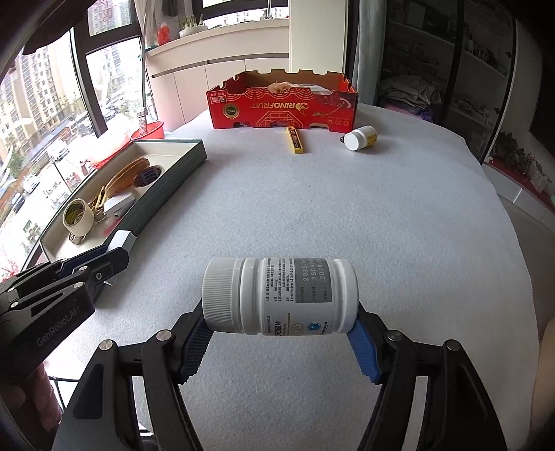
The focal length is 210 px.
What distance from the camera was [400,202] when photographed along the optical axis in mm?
248

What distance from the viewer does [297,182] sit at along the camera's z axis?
0.272 metres

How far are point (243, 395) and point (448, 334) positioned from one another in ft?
0.630

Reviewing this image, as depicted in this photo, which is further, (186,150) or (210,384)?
(186,150)

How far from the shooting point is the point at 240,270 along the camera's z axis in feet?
0.315

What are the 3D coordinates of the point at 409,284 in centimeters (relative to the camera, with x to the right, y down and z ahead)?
(12.6, 4.6, 17.8)

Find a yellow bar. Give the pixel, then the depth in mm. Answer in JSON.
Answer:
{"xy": [295, 140], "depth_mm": 331}

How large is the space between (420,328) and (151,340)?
0.663 feet

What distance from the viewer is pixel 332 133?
36.8 cm

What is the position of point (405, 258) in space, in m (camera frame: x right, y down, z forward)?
(0.132, 0.022, 0.197)

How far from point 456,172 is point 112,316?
58.2 centimetres

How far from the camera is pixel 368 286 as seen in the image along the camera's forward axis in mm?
181

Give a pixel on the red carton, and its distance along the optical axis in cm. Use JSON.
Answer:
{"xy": [281, 108], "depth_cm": 34.7}

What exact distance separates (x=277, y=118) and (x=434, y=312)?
1.298 feet

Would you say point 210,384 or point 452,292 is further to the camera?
point 452,292

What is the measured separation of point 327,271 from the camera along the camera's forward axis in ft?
0.312

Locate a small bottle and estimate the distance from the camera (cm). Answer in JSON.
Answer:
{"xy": [360, 137], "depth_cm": 30.1}

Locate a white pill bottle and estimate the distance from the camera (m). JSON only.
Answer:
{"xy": [279, 297], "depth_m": 0.089}

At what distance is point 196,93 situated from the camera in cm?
112.6

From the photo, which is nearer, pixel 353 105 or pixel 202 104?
pixel 353 105

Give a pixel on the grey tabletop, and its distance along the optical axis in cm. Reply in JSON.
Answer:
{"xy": [347, 207], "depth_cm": 24.0}

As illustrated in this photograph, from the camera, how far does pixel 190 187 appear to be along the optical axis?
276 mm
